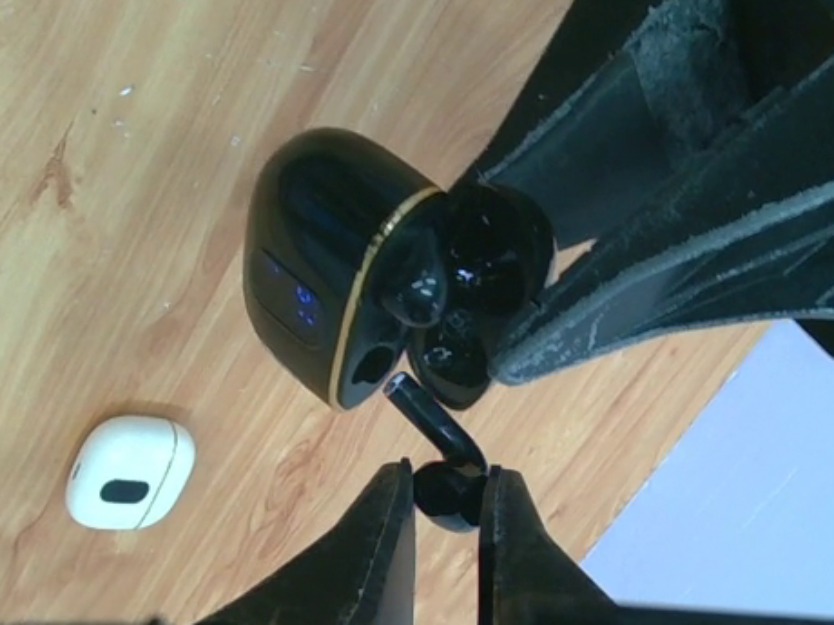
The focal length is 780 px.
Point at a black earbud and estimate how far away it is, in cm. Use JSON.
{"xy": [446, 480], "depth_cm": 14.3}
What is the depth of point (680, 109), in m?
0.161
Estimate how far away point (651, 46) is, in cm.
14.0
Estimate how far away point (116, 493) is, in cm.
31.5
